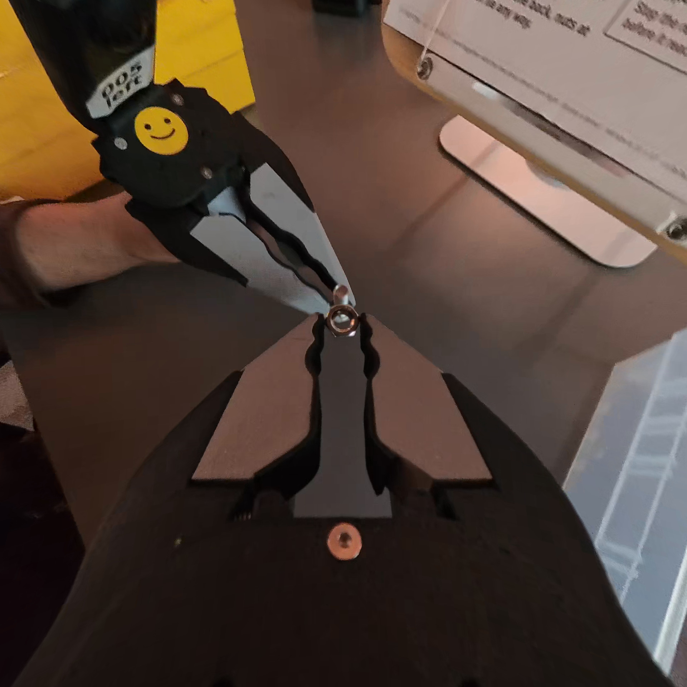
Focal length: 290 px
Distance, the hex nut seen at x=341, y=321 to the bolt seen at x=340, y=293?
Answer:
2.8 cm.
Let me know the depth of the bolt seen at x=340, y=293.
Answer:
17.1 cm.
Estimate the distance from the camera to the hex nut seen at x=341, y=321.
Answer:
14.9 cm.
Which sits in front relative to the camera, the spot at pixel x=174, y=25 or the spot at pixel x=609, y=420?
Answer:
The spot at pixel x=609, y=420.
